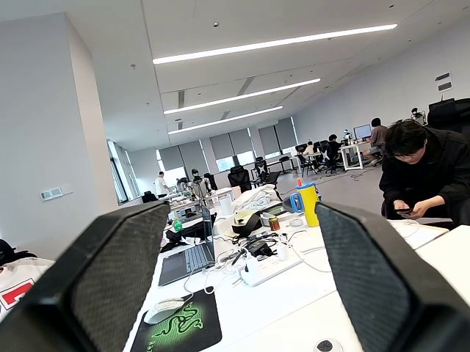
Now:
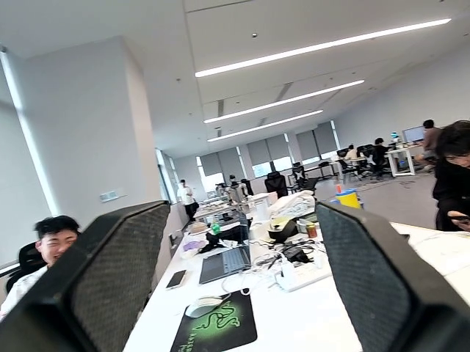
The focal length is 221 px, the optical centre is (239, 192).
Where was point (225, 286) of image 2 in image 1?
[187, 286]
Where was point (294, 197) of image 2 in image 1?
[257, 191]
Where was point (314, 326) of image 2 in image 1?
[278, 320]
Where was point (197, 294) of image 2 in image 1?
[157, 297]
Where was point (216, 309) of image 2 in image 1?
[177, 312]
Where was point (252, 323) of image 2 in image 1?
[217, 323]
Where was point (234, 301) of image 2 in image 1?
[197, 302]
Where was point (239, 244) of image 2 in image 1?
[202, 241]
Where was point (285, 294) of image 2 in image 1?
[249, 289]
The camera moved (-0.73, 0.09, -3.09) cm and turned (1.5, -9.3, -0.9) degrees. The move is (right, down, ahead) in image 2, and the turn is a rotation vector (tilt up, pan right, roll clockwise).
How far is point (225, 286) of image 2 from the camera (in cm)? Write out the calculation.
Match in image 1: (187, 286)
Lens distortion: small
Corrected for the turn = (187, 286) rotated by (-1.5, 9.3, 0.9) degrees = (222, 290)
Parallax in y = 290 - 286 = 4 px, too small to triangulate
Depth ~ 88.6 cm
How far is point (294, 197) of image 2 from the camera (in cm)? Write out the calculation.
Match in image 1: (257, 191)
Lens distortion: small
Corrected for the turn = (257, 191) rotated by (-1.5, 9.3, 0.9) degrees = (294, 197)
Parallax in x = 294 - 294 = 0 px, too small to triangulate
Depth ~ 176.2 cm
